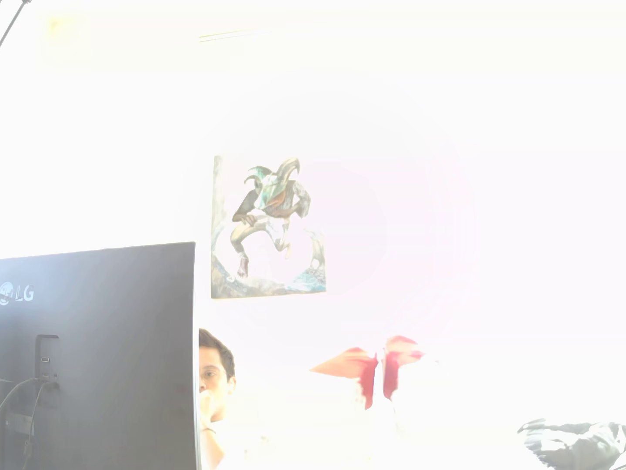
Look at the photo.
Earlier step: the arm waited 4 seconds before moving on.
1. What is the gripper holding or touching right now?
Nothing; no gripper is visible
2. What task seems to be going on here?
No clear task can be made out from this view.
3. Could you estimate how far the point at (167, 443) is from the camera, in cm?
roughly 71.7 centimeters
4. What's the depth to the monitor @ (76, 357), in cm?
roughly 75.4 centimeters
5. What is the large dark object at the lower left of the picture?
It is the back of an LG monitor.
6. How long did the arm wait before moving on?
4 seconds
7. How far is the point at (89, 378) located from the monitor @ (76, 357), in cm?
roughly 4.1 centimeters
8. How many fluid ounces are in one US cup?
8 fluid ounces
